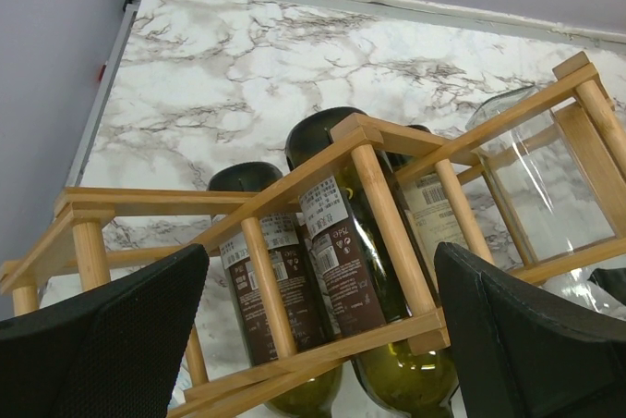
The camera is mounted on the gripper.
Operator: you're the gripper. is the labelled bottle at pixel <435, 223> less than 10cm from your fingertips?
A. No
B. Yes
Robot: A. No
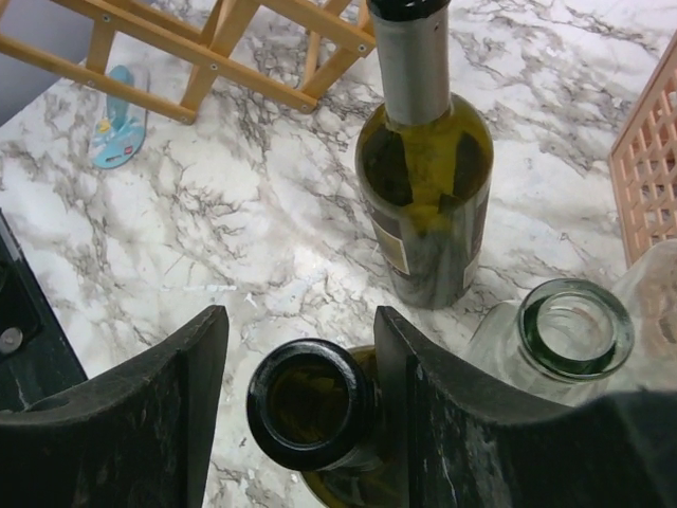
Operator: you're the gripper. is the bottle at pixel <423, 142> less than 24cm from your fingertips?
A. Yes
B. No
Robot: A. Yes
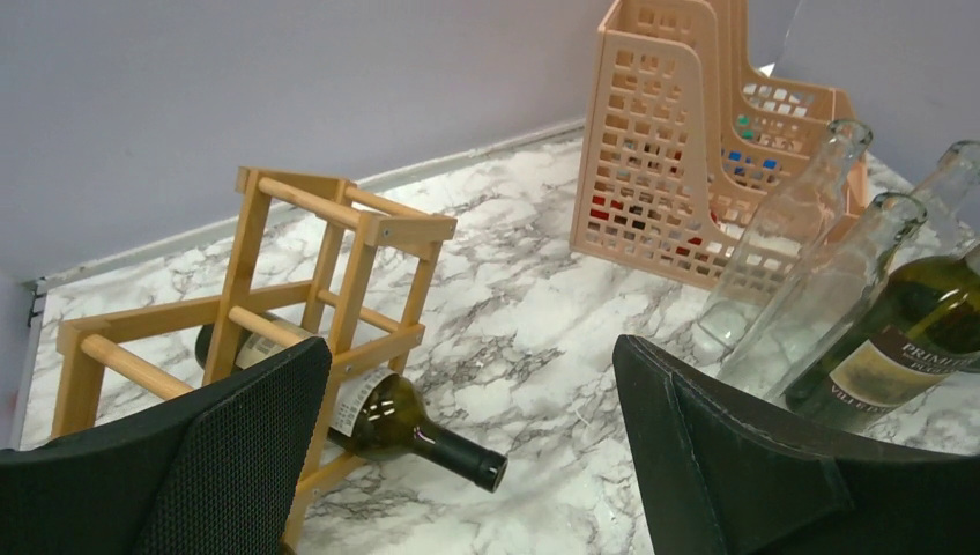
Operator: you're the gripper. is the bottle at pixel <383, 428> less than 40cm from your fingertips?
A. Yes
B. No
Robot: A. Yes
